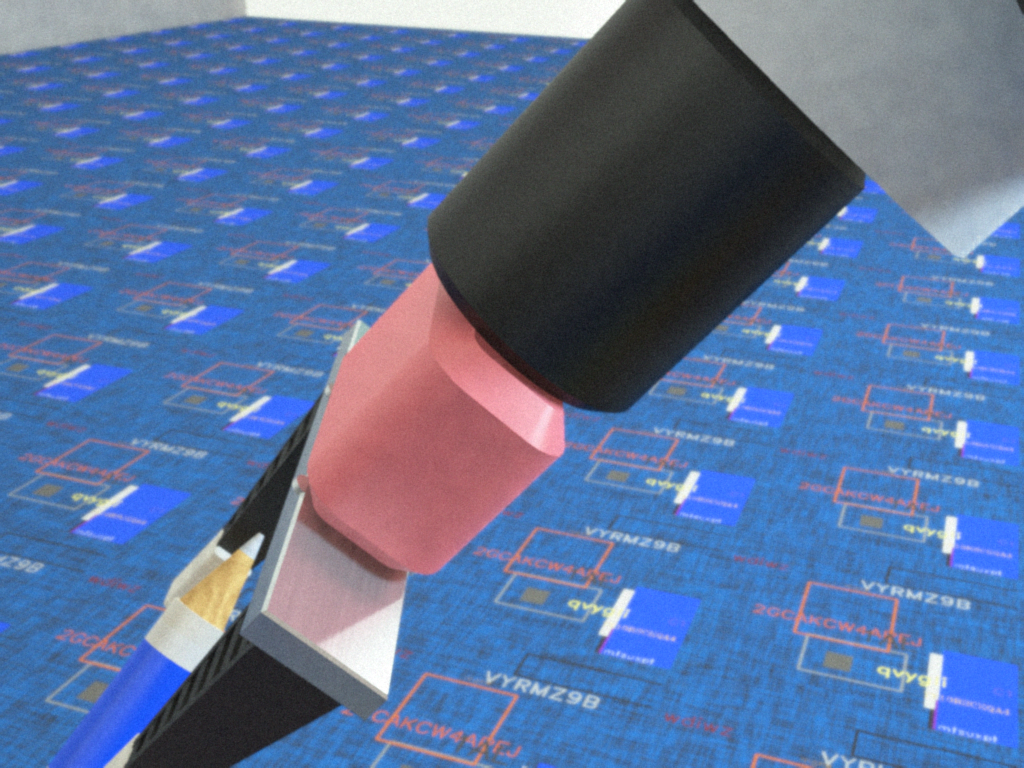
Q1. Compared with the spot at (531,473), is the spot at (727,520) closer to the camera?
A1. No

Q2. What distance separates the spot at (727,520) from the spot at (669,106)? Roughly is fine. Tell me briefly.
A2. About 38 inches apart.

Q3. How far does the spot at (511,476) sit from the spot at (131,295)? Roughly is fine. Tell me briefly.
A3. Approximately 61 inches.

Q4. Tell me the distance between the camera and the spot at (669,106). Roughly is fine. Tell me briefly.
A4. Approximately 7 inches.

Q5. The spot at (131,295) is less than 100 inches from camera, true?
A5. Yes

